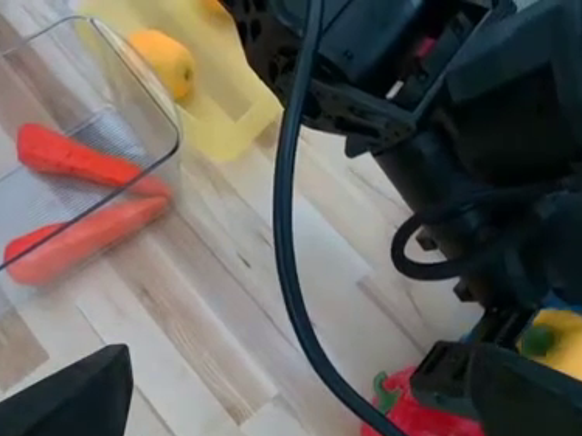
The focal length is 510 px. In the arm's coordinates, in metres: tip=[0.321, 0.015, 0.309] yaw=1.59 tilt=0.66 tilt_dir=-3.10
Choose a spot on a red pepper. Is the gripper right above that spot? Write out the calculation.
Red pepper: pixel (446, 433)
Spot straight below the gripper: (276, 419)
Error right in the picture ≈ 0.115 m
Error up in the picture ≈ -0.012 m
Picture right, in the arm's axes = (cos(yaw), sin(yaw)) = (cos(1.59), sin(1.59)) = (-0.019, 1.000)
Picture up, in the arm's axes = (-sin(yaw), cos(yaw)) = (-1.000, -0.019)
Move = error right · picture right + error up · picture up = 0.115 · (-0.019, 1.000) + (-0.012) · (-1.000, -0.019) = (0.010, 0.115) m
Target = tip + move = (0.321, 0.015) + (0.010, 0.115) = (0.331, 0.130) m
Distance to move = √(0.010² + 0.115²) = 0.115 m
Lined up (within 0.02 m)? 0.115 ≥ 0.02, so no
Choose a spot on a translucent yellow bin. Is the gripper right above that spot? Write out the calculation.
Translucent yellow bin: pixel (228, 109)
Spot straight below the gripper: (276, 419)
Error right in the picture ≈ -0.042 m
Error up in the picture ≈ 0.292 m
Picture right, in the arm's axes = (cos(yaw), sin(yaw)) = (cos(1.59), sin(1.59)) = (-0.019, 1.000)
Picture up, in the arm's axes = (-sin(yaw), cos(yaw)) = (-1.000, -0.019)
Move = error right · picture right + error up · picture up = -0.042 · (-0.019, 1.000) + 0.292 · (-1.000, -0.019) = (-0.291, -0.048) m
Target = tip + move = (0.321, 0.015) + (-0.291, -0.048) = (0.030, -0.033) m
Distance to move = √((-0.291)² + (-0.048)²) = 0.295 m
Lined up (within 0.02 m)? 0.295 ≥ 0.02, so no
